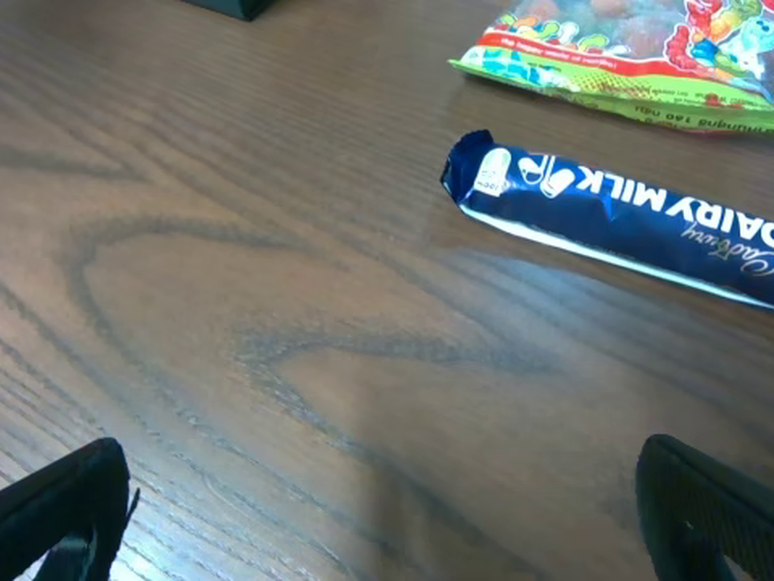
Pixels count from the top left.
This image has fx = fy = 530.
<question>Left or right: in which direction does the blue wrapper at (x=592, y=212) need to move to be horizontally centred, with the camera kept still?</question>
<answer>left</answer>
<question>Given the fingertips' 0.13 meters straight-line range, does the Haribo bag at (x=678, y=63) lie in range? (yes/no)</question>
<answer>no</answer>
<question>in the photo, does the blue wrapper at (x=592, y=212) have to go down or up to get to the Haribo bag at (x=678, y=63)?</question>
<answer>up</answer>
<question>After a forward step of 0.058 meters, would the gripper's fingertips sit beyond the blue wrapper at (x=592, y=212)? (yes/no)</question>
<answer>no</answer>
